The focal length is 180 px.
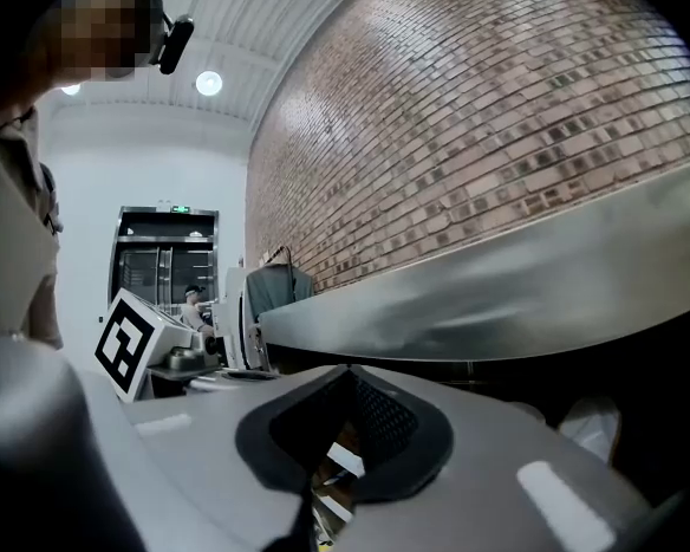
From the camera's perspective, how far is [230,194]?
128.10 inches

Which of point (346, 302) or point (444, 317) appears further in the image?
point (346, 302)

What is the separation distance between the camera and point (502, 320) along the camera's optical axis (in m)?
0.084

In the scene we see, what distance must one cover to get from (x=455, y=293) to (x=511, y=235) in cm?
5.1

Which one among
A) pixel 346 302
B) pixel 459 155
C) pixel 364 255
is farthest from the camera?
pixel 364 255

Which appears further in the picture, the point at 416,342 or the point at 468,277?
the point at 416,342

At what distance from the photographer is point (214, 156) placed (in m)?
3.071

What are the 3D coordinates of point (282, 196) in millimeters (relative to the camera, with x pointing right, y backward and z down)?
(-634, -1692, -804)

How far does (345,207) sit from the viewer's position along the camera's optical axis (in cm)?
97.1

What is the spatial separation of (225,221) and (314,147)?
9.239ft

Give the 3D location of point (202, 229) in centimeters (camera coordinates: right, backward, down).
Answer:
(-274.3, -289.8, -88.9)

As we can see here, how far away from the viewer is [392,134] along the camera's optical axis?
70.3cm

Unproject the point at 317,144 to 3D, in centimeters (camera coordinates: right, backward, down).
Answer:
(-22.4, -120.7, -101.9)

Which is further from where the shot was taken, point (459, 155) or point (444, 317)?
point (459, 155)

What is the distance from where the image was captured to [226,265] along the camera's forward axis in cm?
296.8

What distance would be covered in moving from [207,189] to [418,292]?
171.43 inches

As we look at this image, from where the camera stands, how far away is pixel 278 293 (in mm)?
1020

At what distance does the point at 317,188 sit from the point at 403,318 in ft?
4.164

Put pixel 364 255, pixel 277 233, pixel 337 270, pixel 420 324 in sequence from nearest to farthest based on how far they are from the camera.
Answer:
1. pixel 420 324
2. pixel 364 255
3. pixel 337 270
4. pixel 277 233

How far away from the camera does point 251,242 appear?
279.2 centimetres

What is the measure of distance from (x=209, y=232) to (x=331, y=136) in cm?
316.8

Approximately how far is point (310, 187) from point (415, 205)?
913mm

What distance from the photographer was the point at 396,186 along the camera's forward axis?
712mm
